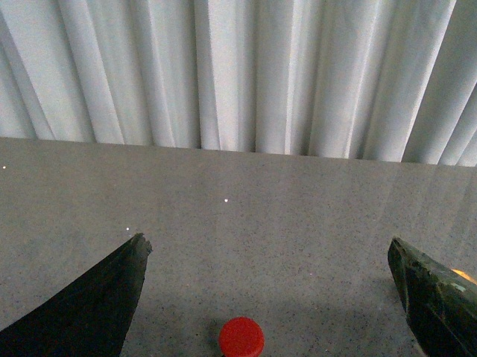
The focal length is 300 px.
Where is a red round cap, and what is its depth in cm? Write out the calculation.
Position in the image: (240, 337)
Edge pixels: (218, 336), (264, 336)
Span in pixels = 264 - 218 = 46 px
Real span ~ 3.8 cm
Distance = focal length * real span / span in pixels = 300 * 3.8 / 46 = 24.8 cm
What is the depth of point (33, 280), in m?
0.390
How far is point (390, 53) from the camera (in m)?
0.587
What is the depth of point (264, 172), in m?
0.651
